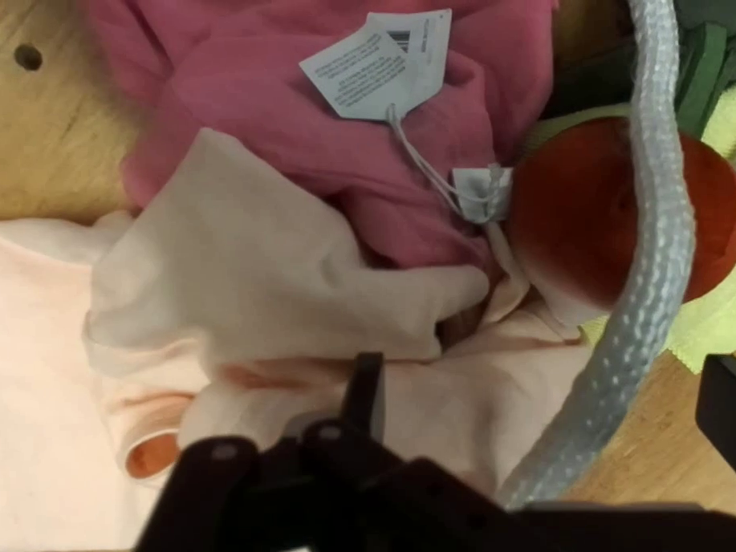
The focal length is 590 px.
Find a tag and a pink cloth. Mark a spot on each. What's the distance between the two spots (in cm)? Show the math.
Tag: pixel (482, 201), depth ≈ 19.8 cm
Pink cloth: pixel (204, 54), depth ≈ 20.8 cm
Gap across the image ≈ 11.1 cm
Depth gap = 20.8 − 19.8 = 1.0 cm
Straight-line distance = √(gap across the image² + depth gap²) = √(11.1² + 1.0²) = 11.1 cm
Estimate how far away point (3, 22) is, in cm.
22.3
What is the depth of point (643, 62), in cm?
19.3
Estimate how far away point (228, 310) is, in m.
0.17
